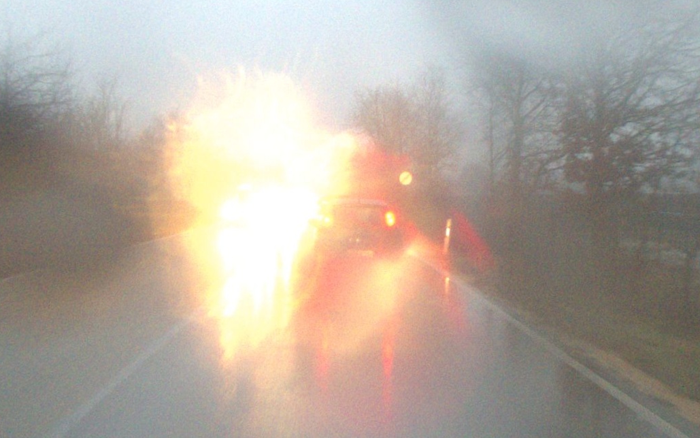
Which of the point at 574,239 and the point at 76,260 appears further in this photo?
the point at 574,239

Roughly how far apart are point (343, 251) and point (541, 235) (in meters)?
17.7

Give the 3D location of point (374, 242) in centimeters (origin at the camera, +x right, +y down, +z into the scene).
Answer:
(43, 38, 1914)

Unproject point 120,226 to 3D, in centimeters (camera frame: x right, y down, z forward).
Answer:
(-603, 19, 2901)

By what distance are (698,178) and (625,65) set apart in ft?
19.6

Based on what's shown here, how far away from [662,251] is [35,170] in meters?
21.6

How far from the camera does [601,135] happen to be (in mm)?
27124

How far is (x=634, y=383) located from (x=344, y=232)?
32.6 ft

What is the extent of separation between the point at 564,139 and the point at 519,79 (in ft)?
27.8

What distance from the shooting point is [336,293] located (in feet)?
63.0

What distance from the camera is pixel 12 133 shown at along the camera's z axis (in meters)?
35.9

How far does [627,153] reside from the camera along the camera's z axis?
26.7 metres

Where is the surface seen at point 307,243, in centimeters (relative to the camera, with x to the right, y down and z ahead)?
(-75, 40, 1920)

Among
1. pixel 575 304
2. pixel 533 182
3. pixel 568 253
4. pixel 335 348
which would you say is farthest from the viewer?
pixel 533 182

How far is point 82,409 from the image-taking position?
8.03 m

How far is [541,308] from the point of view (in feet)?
50.8

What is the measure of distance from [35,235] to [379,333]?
53.0ft

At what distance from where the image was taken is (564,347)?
11253 millimetres

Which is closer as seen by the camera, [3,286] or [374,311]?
[3,286]

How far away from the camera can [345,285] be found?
19.1 metres

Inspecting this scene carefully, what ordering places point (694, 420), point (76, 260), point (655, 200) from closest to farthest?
point (694, 420) < point (76, 260) < point (655, 200)

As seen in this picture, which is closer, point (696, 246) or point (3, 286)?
point (3, 286)

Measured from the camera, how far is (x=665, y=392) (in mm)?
9075
